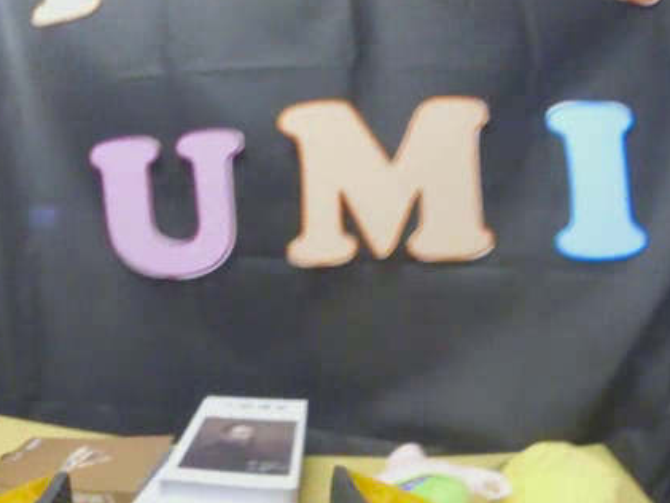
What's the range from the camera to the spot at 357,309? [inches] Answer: 38.0
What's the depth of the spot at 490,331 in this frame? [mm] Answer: 927
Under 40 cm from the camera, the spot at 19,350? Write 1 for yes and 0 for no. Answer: 0
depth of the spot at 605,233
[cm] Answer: 89.7
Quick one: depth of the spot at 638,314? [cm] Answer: 88.1
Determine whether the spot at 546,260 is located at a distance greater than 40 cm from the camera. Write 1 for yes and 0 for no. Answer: 1
